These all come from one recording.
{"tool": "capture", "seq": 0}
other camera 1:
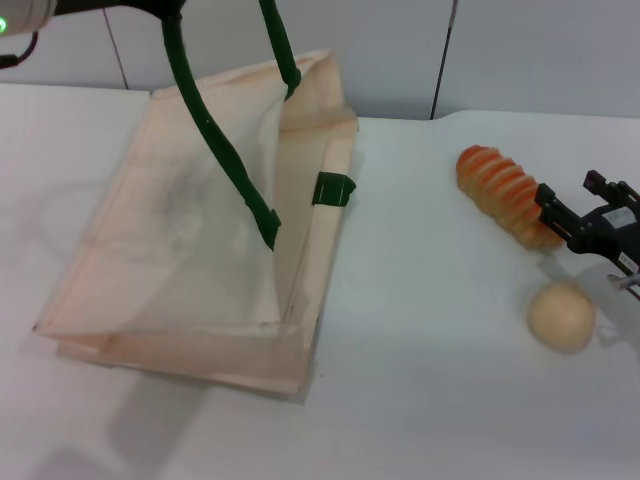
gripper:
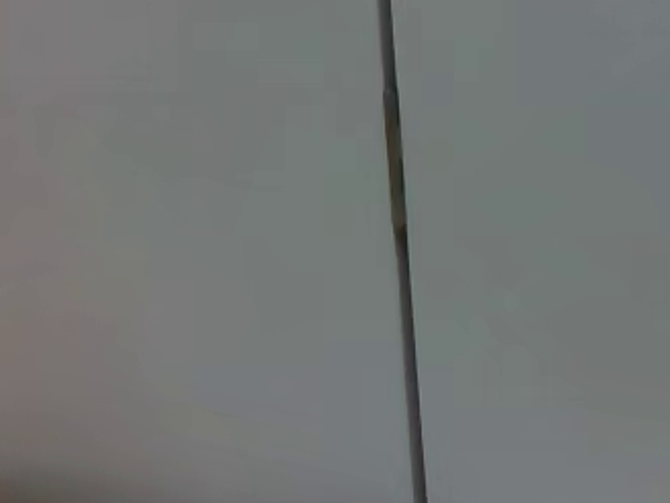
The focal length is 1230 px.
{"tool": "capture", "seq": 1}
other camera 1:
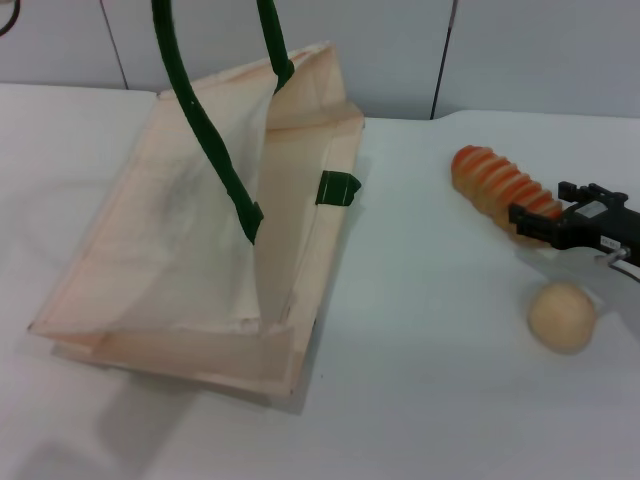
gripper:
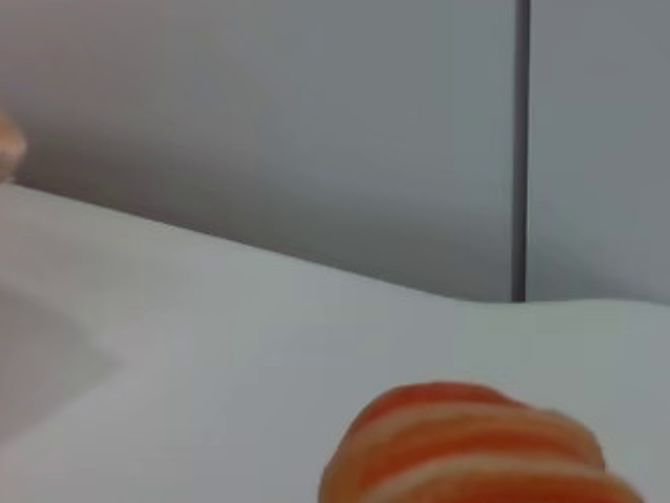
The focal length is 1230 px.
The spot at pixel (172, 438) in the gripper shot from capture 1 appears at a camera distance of 30.5 centimeters.
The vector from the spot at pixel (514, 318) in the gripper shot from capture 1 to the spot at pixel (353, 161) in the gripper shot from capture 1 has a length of 8.7 centimeters.
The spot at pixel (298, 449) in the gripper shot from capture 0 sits 43.8 centimeters from the camera.
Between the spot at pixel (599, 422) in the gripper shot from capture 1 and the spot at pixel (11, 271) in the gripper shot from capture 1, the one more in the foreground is the spot at pixel (599, 422) in the gripper shot from capture 1.
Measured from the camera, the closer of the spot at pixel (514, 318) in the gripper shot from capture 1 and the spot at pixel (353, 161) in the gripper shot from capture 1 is the spot at pixel (514, 318) in the gripper shot from capture 1.
